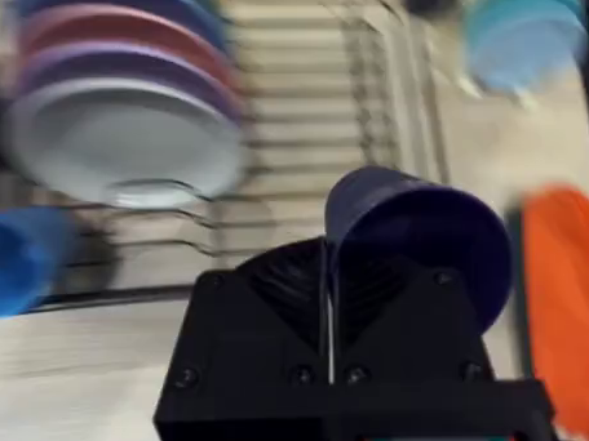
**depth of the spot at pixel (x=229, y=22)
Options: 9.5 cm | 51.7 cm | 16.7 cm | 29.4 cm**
51.7 cm

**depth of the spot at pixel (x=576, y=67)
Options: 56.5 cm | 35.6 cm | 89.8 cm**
56.5 cm

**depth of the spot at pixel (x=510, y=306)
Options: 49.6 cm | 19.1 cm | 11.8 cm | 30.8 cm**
49.6 cm

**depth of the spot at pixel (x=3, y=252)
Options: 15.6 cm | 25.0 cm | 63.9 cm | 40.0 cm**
40.0 cm

